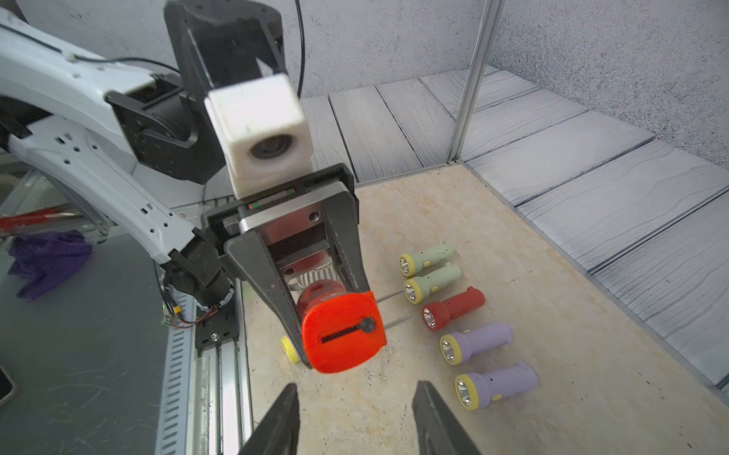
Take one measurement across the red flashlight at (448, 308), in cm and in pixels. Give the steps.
Physical span ≈ 12.3 cm
Edges: (424, 321), (481, 292)
Span in pixels = sqrt((481 - 424)^2 + (321 - 292)^2) = 64 px
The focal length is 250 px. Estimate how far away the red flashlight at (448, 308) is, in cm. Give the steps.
Depth = focal length * physical span / span in pixels = 250 * 12.3 / 64 = 48.0 cm
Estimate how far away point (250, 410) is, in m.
0.389
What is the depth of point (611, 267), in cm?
52.3
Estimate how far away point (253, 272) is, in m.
0.142
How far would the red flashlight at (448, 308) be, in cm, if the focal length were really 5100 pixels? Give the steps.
Depth = focal length * physical span / span in pixels = 5100 * 12.3 / 64 = 980.2 cm
